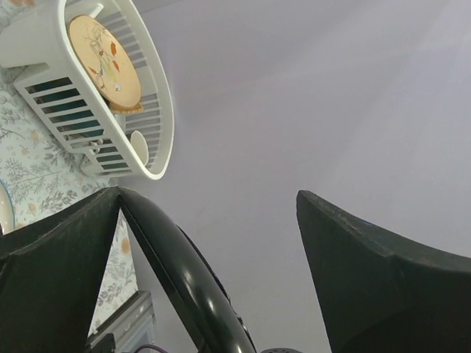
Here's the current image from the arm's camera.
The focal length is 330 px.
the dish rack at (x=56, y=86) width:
38.3 centimeters
